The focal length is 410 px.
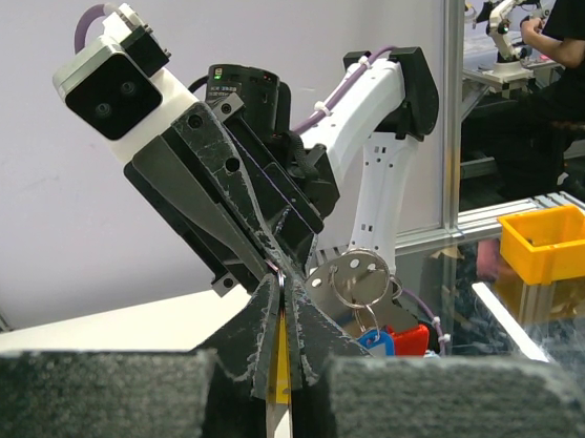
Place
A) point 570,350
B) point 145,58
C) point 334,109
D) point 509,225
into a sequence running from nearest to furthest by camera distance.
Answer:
point 145,58 → point 334,109 → point 570,350 → point 509,225

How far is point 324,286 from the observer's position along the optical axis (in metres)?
0.16

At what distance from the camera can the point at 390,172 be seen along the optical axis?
1.752ft

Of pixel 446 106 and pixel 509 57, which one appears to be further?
pixel 509 57

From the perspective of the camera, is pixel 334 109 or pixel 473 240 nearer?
pixel 334 109

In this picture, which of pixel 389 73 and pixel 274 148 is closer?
pixel 274 148

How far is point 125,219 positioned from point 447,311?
61.9 cm

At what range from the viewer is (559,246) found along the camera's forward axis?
652mm

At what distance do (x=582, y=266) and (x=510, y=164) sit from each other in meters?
1.51

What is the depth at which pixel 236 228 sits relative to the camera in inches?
7.58

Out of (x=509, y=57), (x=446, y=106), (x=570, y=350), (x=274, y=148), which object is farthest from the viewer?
(x=509, y=57)

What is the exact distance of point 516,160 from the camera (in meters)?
2.00

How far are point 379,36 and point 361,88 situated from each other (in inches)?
12.56

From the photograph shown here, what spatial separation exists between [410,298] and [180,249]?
0.46 m

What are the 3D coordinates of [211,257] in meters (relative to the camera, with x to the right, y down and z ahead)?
(-0.049, 0.023, 0.245)

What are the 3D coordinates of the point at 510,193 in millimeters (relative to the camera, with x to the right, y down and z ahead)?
(1108, -127, 2102)

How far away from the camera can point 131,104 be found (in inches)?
9.01

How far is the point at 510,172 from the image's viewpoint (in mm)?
2049

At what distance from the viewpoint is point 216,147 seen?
0.21 m

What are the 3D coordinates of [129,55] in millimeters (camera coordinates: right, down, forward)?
(-88, -88, 222)

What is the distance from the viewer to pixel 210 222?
202 mm

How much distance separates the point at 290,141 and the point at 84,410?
0.32 metres

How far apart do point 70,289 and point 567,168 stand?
241.5cm
